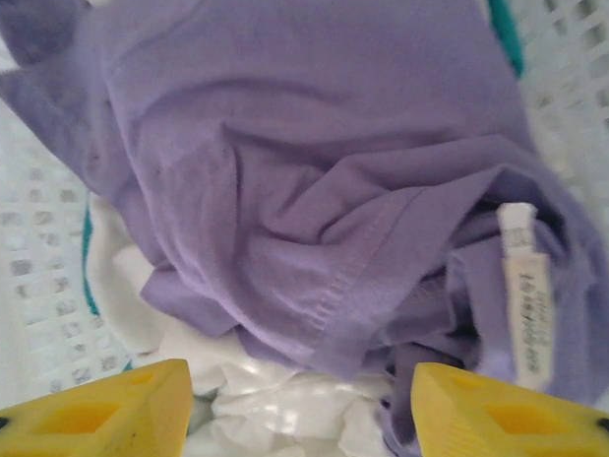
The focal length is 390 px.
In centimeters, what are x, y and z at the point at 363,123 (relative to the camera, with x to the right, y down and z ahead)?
(2.1, -3.7, 13.6)

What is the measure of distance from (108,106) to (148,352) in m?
0.106

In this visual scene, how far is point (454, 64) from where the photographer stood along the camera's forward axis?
0.467 ft

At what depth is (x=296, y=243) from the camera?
0.129 metres

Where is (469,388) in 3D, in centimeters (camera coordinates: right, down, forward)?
(3.2, 3.1, 7.5)

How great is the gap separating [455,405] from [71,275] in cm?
17.2

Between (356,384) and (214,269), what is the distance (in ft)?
0.264

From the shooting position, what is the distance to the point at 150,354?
16.9 centimetres

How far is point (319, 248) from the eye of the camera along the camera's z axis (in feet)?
0.416

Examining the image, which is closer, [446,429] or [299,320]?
[446,429]

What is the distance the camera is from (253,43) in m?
0.135

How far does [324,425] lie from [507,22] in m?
0.189

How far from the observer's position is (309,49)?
0.135 m

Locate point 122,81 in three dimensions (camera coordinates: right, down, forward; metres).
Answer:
(-0.069, -0.056, 0.146)

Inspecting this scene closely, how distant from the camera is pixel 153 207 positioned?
139 millimetres

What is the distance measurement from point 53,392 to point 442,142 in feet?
0.599

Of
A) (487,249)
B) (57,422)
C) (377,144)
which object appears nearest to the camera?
(57,422)

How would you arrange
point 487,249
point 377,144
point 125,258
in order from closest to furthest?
point 487,249, point 377,144, point 125,258

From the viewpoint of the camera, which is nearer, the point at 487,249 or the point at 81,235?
the point at 487,249

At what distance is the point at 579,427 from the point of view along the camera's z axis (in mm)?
62

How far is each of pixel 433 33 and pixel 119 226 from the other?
0.498 ft

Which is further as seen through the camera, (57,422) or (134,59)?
(134,59)

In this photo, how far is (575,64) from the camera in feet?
0.500
